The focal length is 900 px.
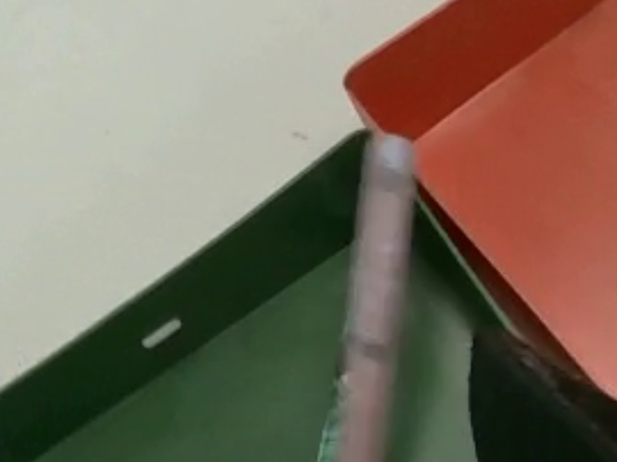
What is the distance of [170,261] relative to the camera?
340 mm

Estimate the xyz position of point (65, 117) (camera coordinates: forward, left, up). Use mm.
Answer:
(374, 103, 48)

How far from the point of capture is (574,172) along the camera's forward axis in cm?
31.0

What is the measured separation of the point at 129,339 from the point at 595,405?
211 millimetres

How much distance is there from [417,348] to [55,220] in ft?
0.511

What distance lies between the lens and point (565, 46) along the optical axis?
325mm

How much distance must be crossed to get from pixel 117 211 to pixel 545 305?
0.166 meters

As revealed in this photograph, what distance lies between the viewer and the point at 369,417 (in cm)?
26.0

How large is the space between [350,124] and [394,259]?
92 mm

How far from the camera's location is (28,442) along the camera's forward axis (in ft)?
1.036

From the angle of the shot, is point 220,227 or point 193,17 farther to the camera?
point 193,17

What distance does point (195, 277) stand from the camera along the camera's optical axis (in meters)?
0.289

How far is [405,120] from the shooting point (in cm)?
31.1

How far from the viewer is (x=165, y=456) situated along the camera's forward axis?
0.316 m

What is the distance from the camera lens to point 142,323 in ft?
0.958

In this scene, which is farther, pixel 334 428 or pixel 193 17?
pixel 193 17

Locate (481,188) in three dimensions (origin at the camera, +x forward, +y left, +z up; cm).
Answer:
(31.6, -6.0, 1.5)

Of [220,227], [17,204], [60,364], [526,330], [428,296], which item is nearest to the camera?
[526,330]

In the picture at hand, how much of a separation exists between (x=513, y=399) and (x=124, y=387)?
0.220 meters

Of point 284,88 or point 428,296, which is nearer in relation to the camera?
point 428,296

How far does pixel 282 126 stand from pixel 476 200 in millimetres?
80

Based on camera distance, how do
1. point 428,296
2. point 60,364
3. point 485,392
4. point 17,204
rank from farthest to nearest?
1. point 17,204
2. point 428,296
3. point 60,364
4. point 485,392

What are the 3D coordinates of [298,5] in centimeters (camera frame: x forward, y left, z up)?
(36.2, 0.4, 9.0)
